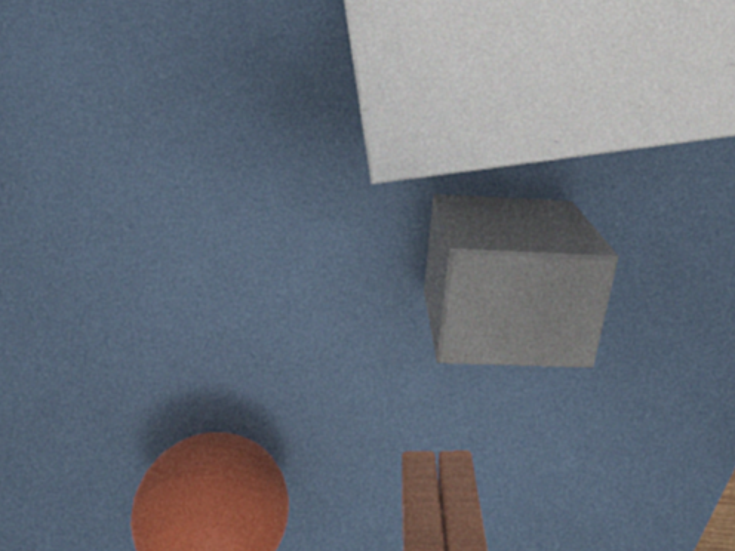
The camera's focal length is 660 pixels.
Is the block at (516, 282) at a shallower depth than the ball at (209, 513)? yes
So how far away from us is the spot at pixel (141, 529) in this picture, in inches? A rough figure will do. approx. 11 inches
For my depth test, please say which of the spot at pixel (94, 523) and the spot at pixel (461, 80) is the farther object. the spot at pixel (94, 523)
